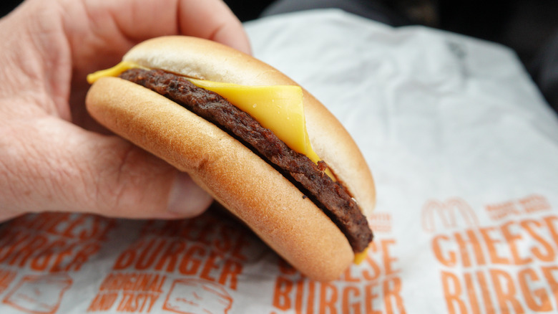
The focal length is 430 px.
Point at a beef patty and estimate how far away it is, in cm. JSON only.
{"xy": [264, 148], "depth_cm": 13.0}
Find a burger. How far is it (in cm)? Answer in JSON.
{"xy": [245, 145], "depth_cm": 13.2}
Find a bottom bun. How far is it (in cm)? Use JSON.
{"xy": [225, 174], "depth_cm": 12.7}
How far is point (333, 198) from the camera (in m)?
0.137
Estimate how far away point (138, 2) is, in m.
0.197
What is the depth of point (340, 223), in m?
0.143
